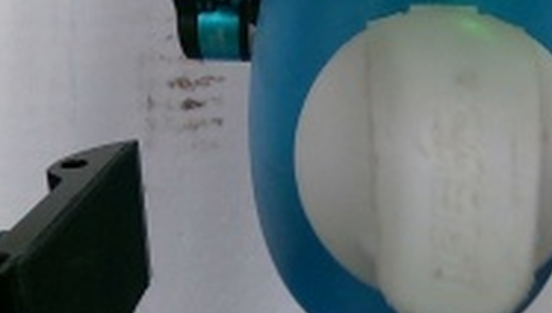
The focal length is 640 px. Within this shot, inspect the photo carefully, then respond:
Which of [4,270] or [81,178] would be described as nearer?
[4,270]

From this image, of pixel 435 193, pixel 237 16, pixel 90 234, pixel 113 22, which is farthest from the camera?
pixel 113 22

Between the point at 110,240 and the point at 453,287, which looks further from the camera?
the point at 110,240

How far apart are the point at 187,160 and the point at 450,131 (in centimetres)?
27.7

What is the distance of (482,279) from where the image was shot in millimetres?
67

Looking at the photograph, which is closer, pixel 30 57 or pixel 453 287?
pixel 453 287

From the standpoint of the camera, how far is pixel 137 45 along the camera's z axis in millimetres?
335

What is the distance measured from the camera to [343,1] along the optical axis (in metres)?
0.096

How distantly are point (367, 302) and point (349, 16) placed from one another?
0.043m

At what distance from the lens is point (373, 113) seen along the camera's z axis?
0.235 ft

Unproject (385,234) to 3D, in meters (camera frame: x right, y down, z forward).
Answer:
(0.012, 0.009, 0.070)

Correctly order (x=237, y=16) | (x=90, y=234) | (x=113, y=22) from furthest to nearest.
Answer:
(x=113, y=22), (x=237, y=16), (x=90, y=234)

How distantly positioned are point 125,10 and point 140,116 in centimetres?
5.5

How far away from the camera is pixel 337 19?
95 mm

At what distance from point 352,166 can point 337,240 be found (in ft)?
0.033

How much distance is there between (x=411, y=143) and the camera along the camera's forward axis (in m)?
0.068

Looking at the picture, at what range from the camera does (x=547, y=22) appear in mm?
98

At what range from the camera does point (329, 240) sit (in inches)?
3.17

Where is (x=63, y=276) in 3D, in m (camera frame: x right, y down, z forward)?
(-0.026, 0.015, 0.081)

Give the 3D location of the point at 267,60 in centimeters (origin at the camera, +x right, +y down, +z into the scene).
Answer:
(-0.1, -1.6, 10.6)

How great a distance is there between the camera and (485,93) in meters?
0.068
